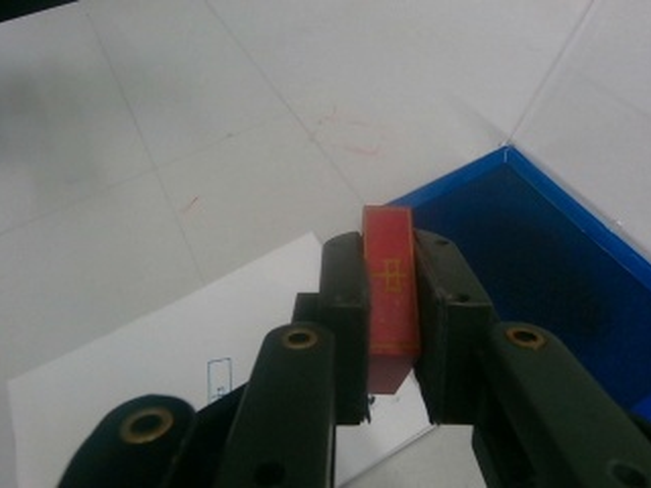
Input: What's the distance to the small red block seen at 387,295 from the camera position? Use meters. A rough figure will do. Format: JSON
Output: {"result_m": 0.09}
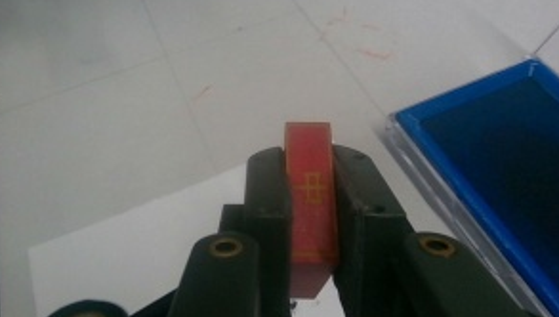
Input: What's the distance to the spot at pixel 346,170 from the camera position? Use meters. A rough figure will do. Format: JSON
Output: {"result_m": 0.09}
